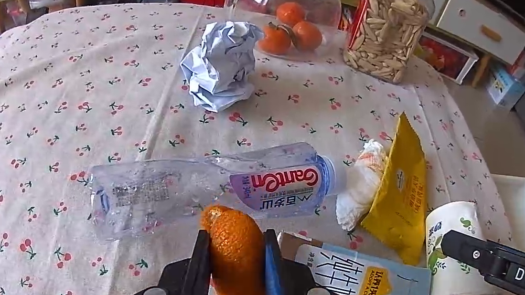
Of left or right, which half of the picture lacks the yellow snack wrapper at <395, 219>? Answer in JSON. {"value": "left"}
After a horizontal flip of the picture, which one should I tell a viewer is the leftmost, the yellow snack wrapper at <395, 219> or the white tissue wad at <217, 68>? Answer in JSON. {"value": "the yellow snack wrapper"}
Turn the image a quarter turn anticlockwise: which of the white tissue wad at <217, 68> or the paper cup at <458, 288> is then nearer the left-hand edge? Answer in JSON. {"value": "the white tissue wad"}
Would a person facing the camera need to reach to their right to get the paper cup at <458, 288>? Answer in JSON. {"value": "no"}
